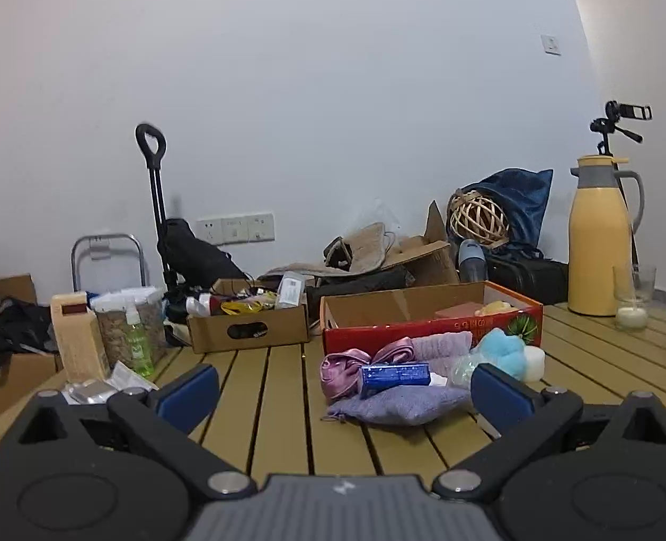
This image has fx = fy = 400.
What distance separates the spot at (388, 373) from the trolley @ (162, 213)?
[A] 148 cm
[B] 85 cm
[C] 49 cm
B
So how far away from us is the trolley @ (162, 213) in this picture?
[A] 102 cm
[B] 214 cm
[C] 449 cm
A
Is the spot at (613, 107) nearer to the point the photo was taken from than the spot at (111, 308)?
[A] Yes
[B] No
B
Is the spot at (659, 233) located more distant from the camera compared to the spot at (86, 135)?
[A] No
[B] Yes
B
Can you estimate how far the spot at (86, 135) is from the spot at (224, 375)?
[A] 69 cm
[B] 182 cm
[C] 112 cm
C
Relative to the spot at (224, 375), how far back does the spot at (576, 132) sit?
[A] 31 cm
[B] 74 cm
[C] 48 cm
B
